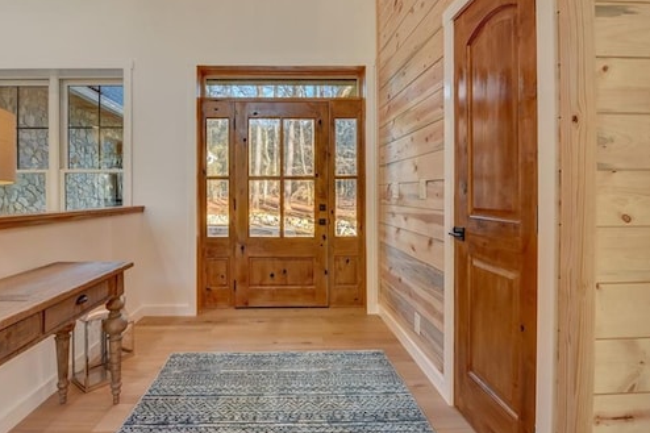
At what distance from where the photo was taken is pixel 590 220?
1.16m

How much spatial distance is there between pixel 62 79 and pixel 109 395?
9.83 ft

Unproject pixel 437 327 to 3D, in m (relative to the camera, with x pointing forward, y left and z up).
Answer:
(2.28, -0.65, -0.64)

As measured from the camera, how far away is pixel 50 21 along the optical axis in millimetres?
3056

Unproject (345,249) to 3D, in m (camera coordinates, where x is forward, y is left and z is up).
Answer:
(3.66, -0.18, -0.31)

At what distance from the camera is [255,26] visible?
3296mm

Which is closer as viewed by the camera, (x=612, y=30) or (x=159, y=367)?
(x=612, y=30)

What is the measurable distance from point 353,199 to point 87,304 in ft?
8.28

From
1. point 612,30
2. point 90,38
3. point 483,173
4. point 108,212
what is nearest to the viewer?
point 612,30

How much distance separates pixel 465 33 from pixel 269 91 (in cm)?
209

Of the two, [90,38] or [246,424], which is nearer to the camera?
[246,424]

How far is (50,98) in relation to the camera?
3.23 metres

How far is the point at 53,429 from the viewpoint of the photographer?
1717mm

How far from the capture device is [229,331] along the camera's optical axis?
9.90 feet

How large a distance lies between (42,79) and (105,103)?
66cm

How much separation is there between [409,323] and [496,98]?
171 cm

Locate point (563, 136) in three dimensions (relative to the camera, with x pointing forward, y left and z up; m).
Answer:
(1.21, -0.74, 0.26)

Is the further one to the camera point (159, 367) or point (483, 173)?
point (159, 367)

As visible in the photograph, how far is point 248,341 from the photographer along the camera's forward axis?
2809mm

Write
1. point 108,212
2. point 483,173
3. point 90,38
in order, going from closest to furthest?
point 483,173
point 108,212
point 90,38

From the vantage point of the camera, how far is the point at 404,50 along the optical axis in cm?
273

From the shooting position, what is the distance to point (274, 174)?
349 cm

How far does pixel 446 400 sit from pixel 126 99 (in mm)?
3419
